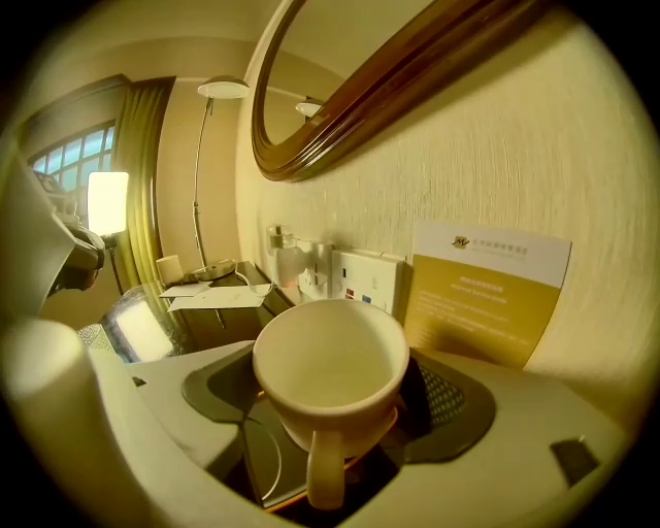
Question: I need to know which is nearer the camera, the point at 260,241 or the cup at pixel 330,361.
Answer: The cup at pixel 330,361.

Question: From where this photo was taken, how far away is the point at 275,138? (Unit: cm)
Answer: Roughly 27.4 centimetres from the viewpoint.

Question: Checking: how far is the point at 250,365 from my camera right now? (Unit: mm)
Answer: Maybe 82 millimetres.

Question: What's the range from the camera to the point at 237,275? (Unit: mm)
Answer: The point at 237,275 sits about 494 millimetres away.

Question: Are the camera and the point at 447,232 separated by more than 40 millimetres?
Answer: yes

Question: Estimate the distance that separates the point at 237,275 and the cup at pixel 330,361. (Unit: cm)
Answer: Best guess: 51.0 centimetres.

